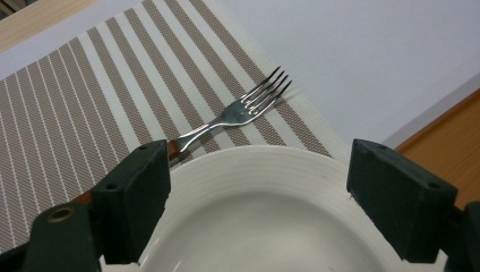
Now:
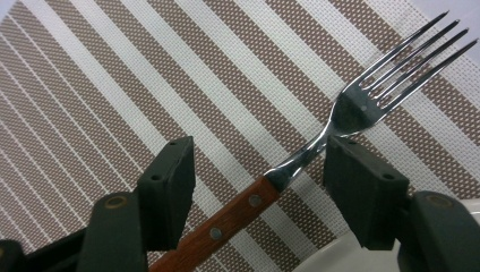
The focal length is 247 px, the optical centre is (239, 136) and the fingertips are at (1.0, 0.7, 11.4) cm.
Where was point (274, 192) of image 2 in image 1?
[177, 149]
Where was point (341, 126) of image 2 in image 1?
[226, 120]
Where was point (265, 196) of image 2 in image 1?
[171, 151]
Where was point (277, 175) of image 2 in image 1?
[182, 140]
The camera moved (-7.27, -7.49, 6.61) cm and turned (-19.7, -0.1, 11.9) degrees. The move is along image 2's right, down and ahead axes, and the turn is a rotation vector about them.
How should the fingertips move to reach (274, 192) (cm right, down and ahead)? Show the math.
Same point in image 1: (177, 149)
Lens distortion: small
Corrected for the turn = (177, 149) rotated by (19.7, 0.1, -11.9) degrees = (171, 76)
Shift in y = 76 − 192 = -116 px
Pixels from centre = 76 − 136 = -60 px
Depth = (focal length × move down − pixels from centre × move ahead) / shift = (247 × (-7.49) − (-60) × 6.61) / (-116) = (-1850.03 − (-396.6)) / (-116) = -1453.43 / (-116) = 12.5 cm
Right of the camera = (x − centre x) × depth / focal length = (274 − 239) × 12.5 / 247 = 1.8 cm
Down from the camera = (y − centre y) × depth / focal length = (192 − 136) × 12.5 / 247 = 2.8 cm
Offset = (right, down, depth) − fingertips = (1.8, 2.8, 12.5) − (1.0, 0.7, 11.4) = (0.8, 2.1, 1.1) cm
Would closing now pinch that exact spot? no
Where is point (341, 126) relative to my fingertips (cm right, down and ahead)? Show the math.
Same point in image 1: (226, 120)
Lens distortion: small
Corrected for the turn = (226, 120) rotated by (19.7, 0.1, -11.9) degrees = (213, 33)
Shift in x = 213 − 341 = -128 px
Pixels from centre = 213 − 239 = -26 px
Depth = (focal length × move right − pixels from centre × move ahead) / shift = (247 × (-7.27) − (-26) × 6.61) / (-128) = (-1795.69 − (-171.86)) / (-128) = -1623.83 / (-128) = 12.7 cm
Right of the camera = (x − centre x) × depth / focal length = (341 − 239) × 12.7 / 247 = 5.2 cm
Down from the camera = (y − centre y) × depth / focal length = (126 − 136) × 12.7 / 247 = -0.5 cm
Offset = (right, down, depth) − fingertips = (5.2, -0.5, 12.7) − (1.0, 0.7, 11.4) = (4.2, -1.2, 1.3) cm
Would closing now pinch that exact spot? no
